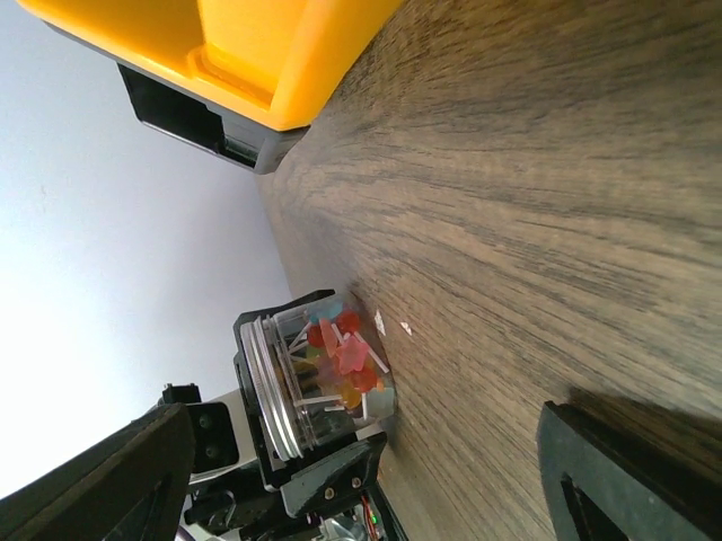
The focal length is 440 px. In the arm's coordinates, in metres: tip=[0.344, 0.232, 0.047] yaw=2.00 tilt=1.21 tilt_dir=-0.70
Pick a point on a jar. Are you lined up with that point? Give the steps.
Jar: pixel (319, 371)
Going straight down, the gripper lands at: (521, 366)
Error right in the image ≈ -0.083 m
Error up in the image ≈ -0.122 m
Image right, in the arm's axes = (cos(yaw), sin(yaw)) = (cos(2.00), sin(2.00)) = (-0.416, 0.909)
Image up, in the arm's axes = (-sin(yaw), cos(yaw)) = (-0.909, -0.416)
Move = error right · image right + error up · image up = -0.083 · (-0.416, 0.909) + (-0.122) · (-0.909, -0.416) = (0.145, -0.025) m
Goal = tip + move = (0.344, 0.232) + (0.145, -0.025) = (0.489, 0.207) m
Length of the move = √(0.145² + (-0.025)²) = 0.147 m
Lined up (within 0.02 m)? 0.147 ≥ 0.02, so no
